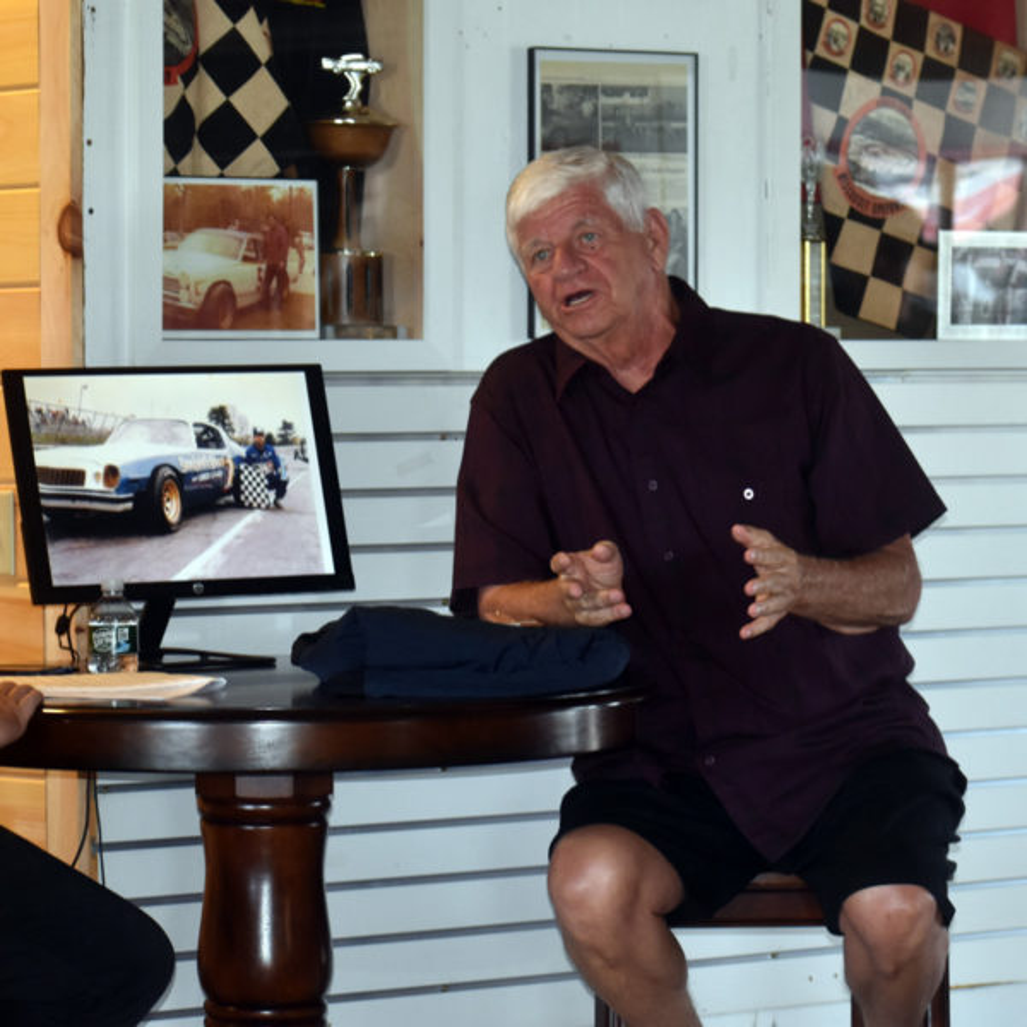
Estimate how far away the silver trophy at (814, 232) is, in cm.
621.3
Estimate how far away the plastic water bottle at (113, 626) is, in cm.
458.2
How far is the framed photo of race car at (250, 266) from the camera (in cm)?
568.2
